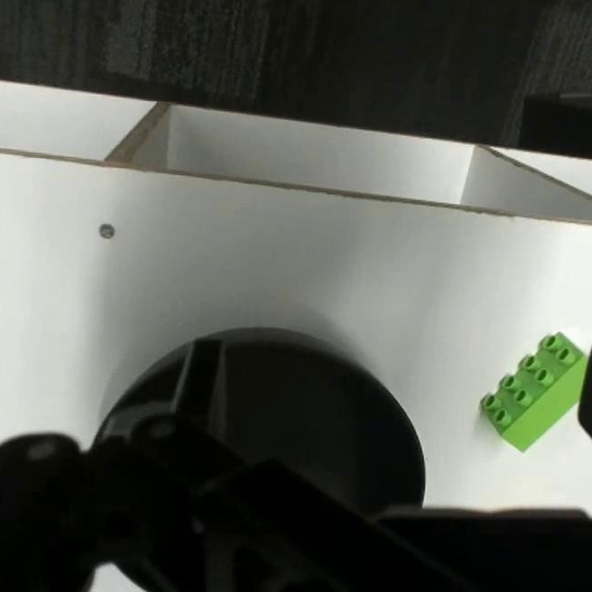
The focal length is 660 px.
> Quick one: is the green block seen at (534, 389) under 1.7cm wide? Return a boolean.
False
> What's the real length of the green block seen at (534, 389), longest dimension? [centimeters] Roughly is fine. Answer in a sentence.
It's about 7cm long.
> Say which is more distant from the camera: the green block seen at (534, 389) or the bowl seen at (331, 407). Answer in a sentence.
The green block, it's more distant.
> Distance between the bowl seen at (331, 407) and the green block seen at (534, 389) please
[centimeters] Roughly is fine. Tell me briefly.
Around 15cm, point to point.
